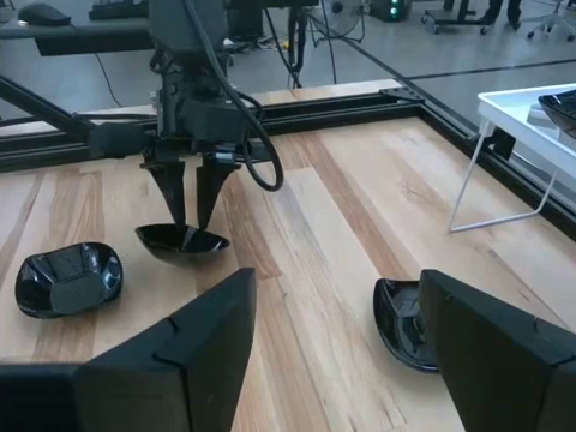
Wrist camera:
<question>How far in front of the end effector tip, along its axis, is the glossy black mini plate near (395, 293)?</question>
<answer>roughly 0.200 m</answer>
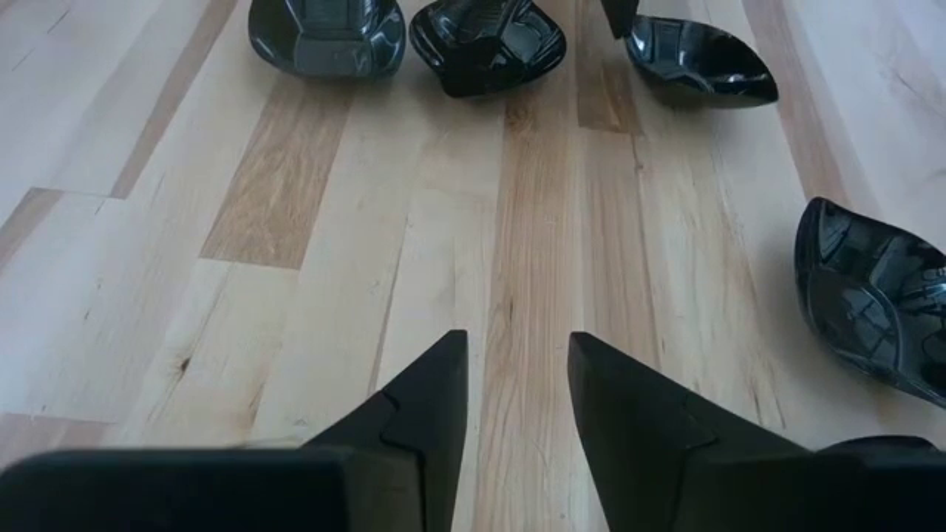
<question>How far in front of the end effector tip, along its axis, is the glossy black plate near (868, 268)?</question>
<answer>roughly 0.113 m</answer>
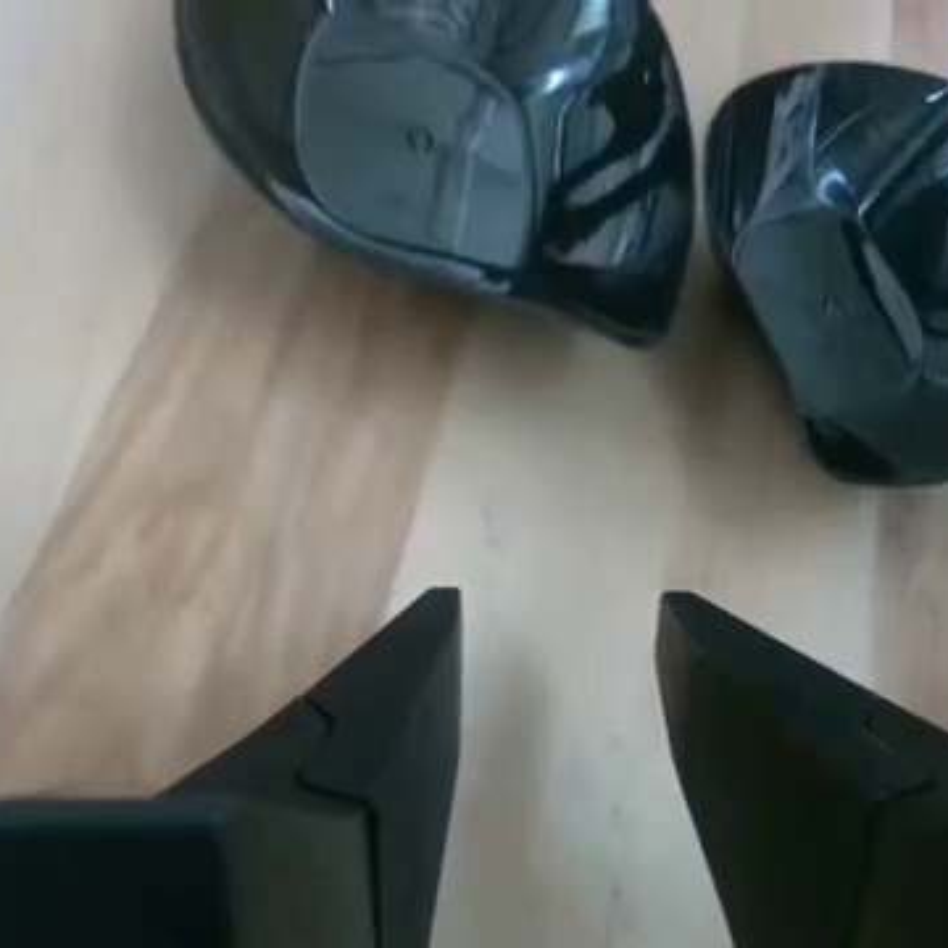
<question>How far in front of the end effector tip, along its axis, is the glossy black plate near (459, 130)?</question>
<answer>roughly 0.053 m</answer>
